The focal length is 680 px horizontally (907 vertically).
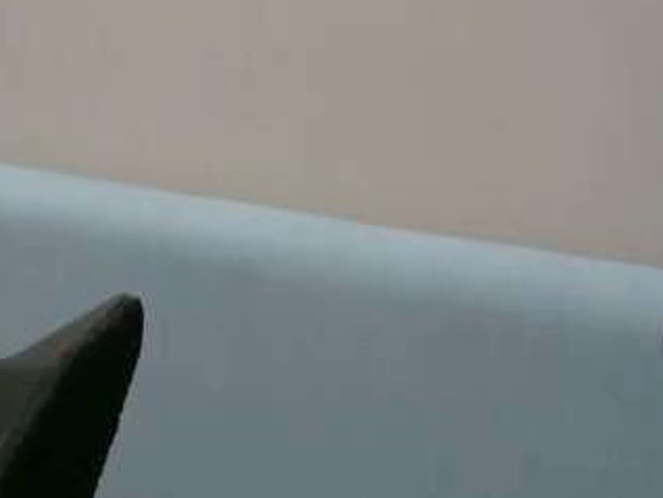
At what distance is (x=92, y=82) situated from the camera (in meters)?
0.953

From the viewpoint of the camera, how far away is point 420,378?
2.236ft

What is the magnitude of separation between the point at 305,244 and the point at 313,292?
0.041m

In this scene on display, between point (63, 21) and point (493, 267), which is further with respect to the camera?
point (63, 21)

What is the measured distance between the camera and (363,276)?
702 mm

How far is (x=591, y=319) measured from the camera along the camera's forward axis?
0.622 m

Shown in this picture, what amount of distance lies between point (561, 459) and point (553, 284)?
12.7 centimetres

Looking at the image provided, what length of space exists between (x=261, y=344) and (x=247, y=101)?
254 millimetres

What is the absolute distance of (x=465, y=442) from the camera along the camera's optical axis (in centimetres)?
66.8

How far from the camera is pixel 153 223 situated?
0.799 meters

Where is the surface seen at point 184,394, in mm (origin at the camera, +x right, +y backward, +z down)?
(-170, -786, 128)

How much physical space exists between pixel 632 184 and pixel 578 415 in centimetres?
21.5

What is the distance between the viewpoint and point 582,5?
722 millimetres

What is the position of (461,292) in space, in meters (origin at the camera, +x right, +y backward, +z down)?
(0.129, -0.666, 0.033)

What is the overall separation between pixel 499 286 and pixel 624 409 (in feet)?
0.471

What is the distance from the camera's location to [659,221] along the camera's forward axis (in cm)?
71.8

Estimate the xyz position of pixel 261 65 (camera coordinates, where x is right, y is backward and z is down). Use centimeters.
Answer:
(-8.5, -86.1, -16.8)

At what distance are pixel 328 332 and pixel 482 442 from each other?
0.180 metres

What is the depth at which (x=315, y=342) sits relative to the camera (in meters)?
0.722

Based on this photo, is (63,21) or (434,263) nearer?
(434,263)
